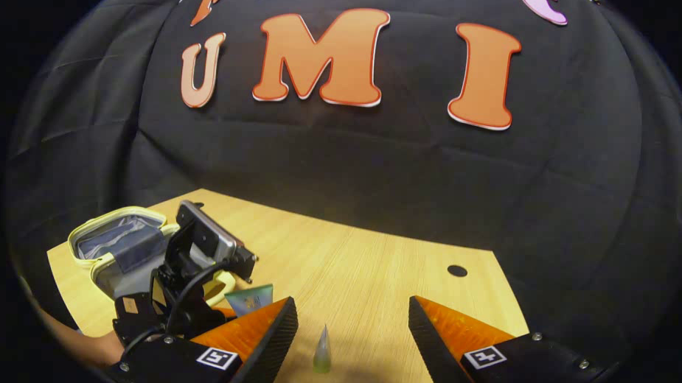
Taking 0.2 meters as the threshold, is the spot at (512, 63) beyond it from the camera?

Yes.

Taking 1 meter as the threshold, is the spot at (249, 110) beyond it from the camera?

No.

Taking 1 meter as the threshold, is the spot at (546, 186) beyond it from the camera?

No.

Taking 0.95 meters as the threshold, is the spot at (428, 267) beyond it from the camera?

No.

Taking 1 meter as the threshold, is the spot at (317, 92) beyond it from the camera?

No.

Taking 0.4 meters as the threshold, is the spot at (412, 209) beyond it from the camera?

Yes.

